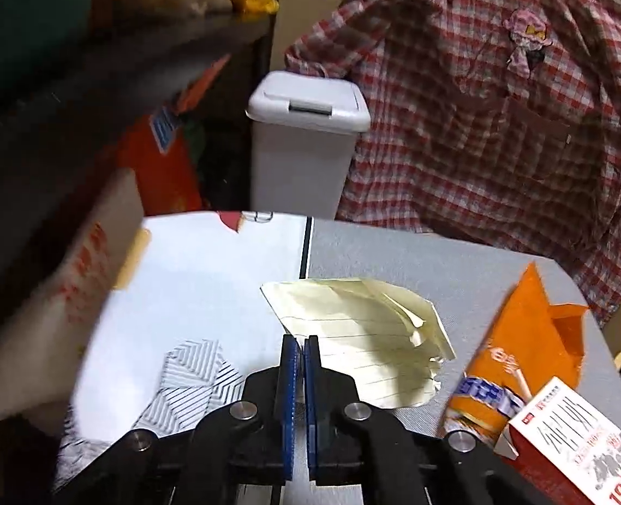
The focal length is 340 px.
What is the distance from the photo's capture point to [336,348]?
0.463 ft

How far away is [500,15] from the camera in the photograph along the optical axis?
1.637ft

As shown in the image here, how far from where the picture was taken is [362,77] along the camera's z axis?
24.39 inches

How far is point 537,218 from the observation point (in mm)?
694

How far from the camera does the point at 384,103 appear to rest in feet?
2.194

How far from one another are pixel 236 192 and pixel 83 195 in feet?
1.505

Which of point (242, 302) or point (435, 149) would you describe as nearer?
point (242, 302)

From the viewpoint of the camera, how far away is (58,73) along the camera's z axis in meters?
0.130

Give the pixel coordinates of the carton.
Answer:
(590, 457)

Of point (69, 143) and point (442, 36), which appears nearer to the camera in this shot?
point (69, 143)

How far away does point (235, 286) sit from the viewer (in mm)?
239

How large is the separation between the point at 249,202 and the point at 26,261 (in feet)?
1.512

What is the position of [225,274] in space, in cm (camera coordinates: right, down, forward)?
(-6.3, 1.6, 24.5)

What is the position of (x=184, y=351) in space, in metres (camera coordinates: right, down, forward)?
(-0.079, 0.062, 0.195)

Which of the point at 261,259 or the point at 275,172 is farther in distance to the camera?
the point at 275,172

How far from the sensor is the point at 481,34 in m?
0.535

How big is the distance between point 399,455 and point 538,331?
0.243 m

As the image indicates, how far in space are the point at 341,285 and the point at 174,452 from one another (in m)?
0.096
